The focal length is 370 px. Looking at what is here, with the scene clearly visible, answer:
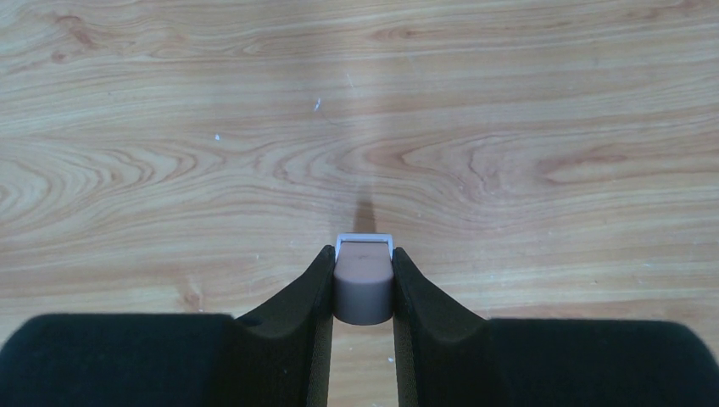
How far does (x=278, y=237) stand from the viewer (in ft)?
0.766

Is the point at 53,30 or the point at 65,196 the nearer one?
the point at 53,30

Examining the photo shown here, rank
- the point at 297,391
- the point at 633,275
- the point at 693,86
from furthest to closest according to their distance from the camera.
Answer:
1. the point at 633,275
2. the point at 693,86
3. the point at 297,391

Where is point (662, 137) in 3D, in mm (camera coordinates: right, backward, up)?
(168, -204, 39)

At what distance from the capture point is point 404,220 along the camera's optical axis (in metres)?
0.225

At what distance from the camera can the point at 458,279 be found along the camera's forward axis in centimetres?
23.3

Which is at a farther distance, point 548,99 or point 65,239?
point 65,239

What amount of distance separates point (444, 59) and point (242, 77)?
0.115 m

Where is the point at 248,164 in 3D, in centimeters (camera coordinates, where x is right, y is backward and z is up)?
(-7.2, -22.3, 2.6)

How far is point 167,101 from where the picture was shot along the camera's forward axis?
21.6cm

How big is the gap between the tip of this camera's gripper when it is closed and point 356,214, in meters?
0.079

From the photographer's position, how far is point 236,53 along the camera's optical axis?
0.207 metres

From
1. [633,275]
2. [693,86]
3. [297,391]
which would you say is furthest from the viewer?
[633,275]

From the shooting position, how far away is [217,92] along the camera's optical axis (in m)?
0.213

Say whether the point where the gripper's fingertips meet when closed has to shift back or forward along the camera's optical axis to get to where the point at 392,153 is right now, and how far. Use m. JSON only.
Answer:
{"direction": "forward", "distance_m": 0.066}

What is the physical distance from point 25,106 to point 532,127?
30.4 cm

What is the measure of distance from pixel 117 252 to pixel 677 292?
0.363m

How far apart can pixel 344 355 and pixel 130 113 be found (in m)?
0.207

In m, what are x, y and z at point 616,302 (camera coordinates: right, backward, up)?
(0.159, -0.230, -0.060)

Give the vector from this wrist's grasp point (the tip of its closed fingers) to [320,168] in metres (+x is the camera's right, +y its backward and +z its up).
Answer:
(-0.027, -0.071, 0.042)

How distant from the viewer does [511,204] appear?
0.719ft

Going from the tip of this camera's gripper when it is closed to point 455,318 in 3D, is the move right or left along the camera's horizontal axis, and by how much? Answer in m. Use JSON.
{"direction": "right", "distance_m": 0.020}

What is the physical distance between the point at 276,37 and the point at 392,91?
0.235 ft

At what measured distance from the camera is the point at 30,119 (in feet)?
0.734

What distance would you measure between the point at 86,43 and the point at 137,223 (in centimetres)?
11.0

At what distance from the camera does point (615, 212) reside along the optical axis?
0.216 m

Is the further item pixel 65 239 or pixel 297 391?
pixel 65 239
